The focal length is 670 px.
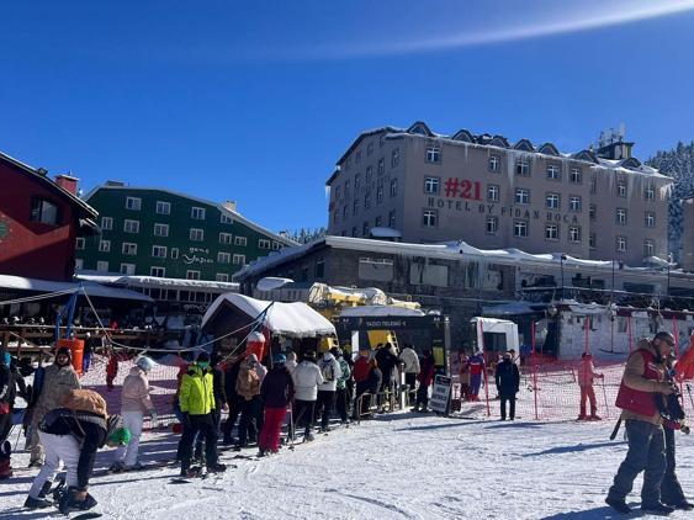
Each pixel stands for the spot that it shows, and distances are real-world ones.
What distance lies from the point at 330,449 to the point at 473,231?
32392mm

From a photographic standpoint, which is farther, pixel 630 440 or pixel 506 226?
pixel 506 226

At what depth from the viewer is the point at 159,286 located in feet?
152

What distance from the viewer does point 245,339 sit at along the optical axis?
14.6 m

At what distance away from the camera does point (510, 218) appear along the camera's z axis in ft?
140

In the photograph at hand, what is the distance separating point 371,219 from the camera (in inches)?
1767

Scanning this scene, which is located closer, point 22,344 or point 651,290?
point 22,344

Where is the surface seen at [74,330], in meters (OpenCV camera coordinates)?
(-9.29, 2.42, 23.31)

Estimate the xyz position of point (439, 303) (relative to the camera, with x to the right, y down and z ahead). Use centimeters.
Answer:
(470, 222, 3393)

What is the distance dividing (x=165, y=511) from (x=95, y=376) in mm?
15619

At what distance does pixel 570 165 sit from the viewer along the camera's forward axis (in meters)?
44.3

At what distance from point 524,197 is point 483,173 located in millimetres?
3236

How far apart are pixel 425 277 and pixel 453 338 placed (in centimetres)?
335

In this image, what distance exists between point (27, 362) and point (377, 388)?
11.3 m

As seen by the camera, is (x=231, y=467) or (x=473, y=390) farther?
(x=473, y=390)

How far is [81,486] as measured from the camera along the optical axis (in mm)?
6317

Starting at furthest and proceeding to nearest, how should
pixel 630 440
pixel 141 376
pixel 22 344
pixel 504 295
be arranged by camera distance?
pixel 504 295 → pixel 22 344 → pixel 141 376 → pixel 630 440

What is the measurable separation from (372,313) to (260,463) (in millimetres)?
9918

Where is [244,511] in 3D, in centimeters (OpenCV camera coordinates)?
(-100, 248, 665)

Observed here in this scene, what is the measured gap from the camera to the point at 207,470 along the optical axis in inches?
342

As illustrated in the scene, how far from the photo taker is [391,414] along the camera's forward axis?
615 inches

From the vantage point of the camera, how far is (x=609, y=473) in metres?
8.45

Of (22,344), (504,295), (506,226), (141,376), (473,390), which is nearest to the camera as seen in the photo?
(141,376)
